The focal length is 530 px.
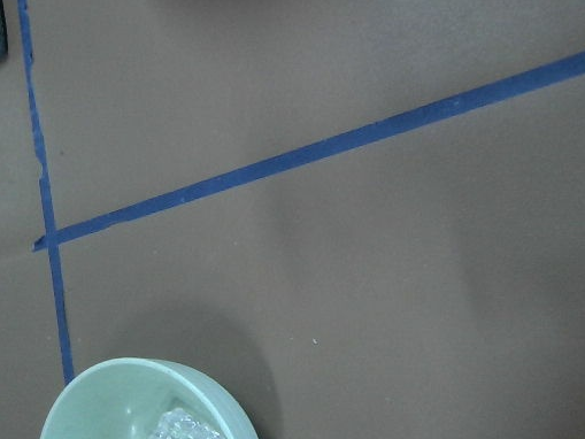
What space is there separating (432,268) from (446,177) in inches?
1.82

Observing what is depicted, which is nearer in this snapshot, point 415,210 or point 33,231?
point 415,210

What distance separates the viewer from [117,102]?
1.170ft

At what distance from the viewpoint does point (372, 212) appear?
282 mm

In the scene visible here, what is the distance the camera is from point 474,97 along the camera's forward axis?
26.4 centimetres

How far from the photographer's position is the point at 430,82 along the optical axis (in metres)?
0.273

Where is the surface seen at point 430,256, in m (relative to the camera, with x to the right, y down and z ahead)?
(0.070, 0.019, 0.268)

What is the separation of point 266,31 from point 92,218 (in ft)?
0.556

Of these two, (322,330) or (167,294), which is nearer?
(322,330)

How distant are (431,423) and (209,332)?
135mm

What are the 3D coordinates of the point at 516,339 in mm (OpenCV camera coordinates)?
(106, 57, 250)

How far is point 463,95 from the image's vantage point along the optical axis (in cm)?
26.6

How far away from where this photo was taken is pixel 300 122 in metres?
0.301

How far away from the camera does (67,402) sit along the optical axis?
11.48 inches

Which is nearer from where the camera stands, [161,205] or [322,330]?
[322,330]

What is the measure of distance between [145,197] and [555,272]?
241 millimetres

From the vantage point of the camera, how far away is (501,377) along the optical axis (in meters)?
0.252

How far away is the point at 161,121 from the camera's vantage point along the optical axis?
341 millimetres

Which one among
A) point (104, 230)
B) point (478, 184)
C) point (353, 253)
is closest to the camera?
point (478, 184)

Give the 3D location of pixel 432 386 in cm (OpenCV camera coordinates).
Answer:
(7.0, 8.3, 26.5)

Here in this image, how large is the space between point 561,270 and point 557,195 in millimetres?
35

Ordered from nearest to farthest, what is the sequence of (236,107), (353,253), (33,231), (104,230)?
(353,253)
(236,107)
(104,230)
(33,231)

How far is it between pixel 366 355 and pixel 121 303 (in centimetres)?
16.5
